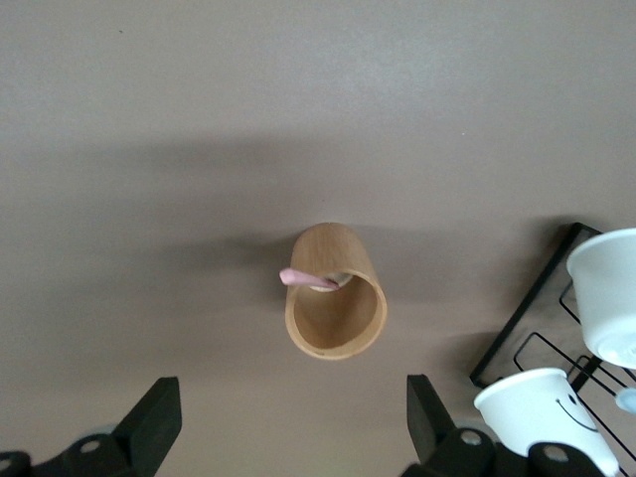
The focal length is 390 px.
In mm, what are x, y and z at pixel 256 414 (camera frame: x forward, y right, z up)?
(488, -81, -223)

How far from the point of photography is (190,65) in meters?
0.348

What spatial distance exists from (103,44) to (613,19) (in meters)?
0.457

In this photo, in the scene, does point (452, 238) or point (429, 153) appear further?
point (452, 238)

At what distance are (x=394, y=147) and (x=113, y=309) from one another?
354 millimetres

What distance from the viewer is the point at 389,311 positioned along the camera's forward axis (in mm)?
440

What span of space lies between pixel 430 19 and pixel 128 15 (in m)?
0.266

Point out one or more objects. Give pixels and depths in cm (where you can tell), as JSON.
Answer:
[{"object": "black wire rack", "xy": [527, 343]}, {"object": "brown cylinder", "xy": [337, 303], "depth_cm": 38.7}]

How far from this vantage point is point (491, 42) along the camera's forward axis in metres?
0.346

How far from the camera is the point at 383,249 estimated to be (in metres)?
0.414

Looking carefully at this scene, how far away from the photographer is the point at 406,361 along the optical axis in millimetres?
464

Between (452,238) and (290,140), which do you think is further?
(452,238)

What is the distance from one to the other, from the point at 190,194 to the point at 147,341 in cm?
18.9

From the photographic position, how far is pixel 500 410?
0.356 m

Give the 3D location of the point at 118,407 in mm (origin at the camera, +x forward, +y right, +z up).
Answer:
(480, -254, -212)

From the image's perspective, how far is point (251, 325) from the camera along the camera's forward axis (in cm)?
44.2

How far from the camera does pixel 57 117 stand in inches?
14.22

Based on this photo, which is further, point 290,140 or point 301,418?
point 301,418
